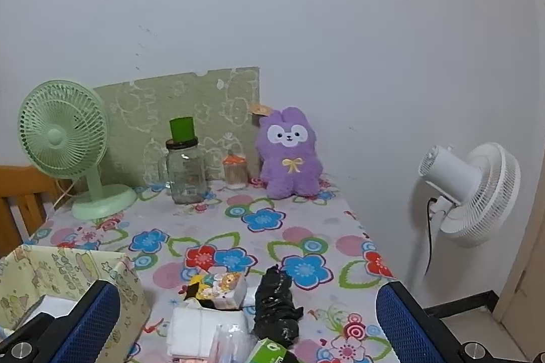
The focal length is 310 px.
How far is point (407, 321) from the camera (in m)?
0.086
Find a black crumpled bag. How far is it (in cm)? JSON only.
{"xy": [275, 304], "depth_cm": 33.3}
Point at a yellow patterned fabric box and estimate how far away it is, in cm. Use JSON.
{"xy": [49, 299], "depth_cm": 37.4}
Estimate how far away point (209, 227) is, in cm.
57.3
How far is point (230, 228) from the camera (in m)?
0.566
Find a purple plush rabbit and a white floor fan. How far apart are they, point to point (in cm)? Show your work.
Purple plush rabbit: at (290, 153), depth ~ 65.5 cm
White floor fan: at (471, 193), depth ~ 60.9 cm
Gap in the image plane ~ 46.0 cm
Depth gap = 65.5 - 60.9 = 4.6 cm
Straight-line distance = sqrt(gap in the image plane**2 + depth gap**2) = sqrt(46.0**2 + 4.6**2) = 46.2 cm
